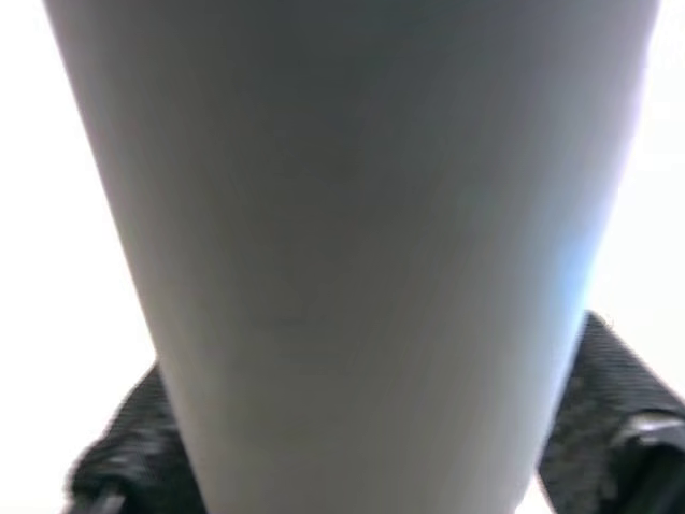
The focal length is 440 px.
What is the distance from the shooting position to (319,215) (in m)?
0.045

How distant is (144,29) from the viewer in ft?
0.134

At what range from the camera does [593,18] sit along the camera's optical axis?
42 millimetres

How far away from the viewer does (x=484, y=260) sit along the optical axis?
5.0cm

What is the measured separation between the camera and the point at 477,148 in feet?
0.147

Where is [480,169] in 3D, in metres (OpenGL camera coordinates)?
(0.014, 0.009, -0.045)

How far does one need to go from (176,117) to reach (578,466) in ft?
0.225

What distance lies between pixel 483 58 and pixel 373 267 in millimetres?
24

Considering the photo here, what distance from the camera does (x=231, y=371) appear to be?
0.184ft

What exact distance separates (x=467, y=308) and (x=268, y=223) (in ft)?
0.082

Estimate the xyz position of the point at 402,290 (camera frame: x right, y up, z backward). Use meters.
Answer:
(0.007, -0.004, -0.049)

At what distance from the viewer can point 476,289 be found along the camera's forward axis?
5.1 cm

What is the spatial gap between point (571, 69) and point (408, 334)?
3.3 centimetres

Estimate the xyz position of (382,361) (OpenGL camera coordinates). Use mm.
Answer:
(5, -13, -54)

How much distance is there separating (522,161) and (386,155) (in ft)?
0.050

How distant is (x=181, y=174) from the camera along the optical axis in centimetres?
4.6

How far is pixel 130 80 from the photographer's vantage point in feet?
0.145
